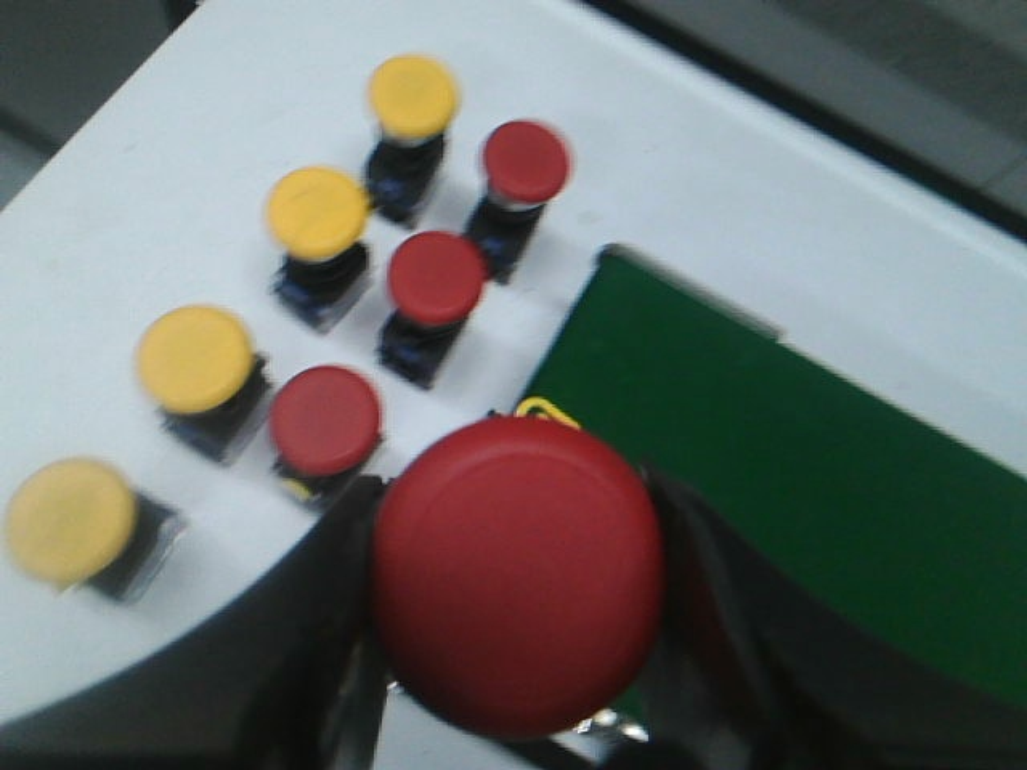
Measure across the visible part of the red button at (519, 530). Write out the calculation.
Physical span ≈ 3.9 cm
Opposite edges: (519, 417), (519, 737)
Span in the image = 737 - 417 = 320 px
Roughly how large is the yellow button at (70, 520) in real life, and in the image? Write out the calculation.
Physical span ≈ 3.7 cm
Opposite edges: (29, 479), (111, 561)
Span in the image = sqrt((111 - 29)^2 + (561 - 479)^2) = 116 px
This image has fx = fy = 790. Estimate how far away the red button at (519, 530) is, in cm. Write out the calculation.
Distance from the camera = focal length * physical span / span in the image = 790 * 3.9 / 320 = 9.6 cm
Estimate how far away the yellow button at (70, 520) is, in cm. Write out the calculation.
Distance from the camera = focal length * physical span / span in the image = 790 * 3.7 / 116 = 25.2 cm
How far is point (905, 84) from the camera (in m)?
0.397
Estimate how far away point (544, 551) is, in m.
0.097
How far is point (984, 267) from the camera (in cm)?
43.3
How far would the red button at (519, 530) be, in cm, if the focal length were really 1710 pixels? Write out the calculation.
Distance from the camera = focal length * physical span / span in the image = 1710 * 3.9 / 320 = 20.8 cm
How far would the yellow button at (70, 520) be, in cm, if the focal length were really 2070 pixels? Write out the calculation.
Distance from the camera = focal length * physical span / span in the image = 2070 * 3.7 / 116 = 66.0 cm
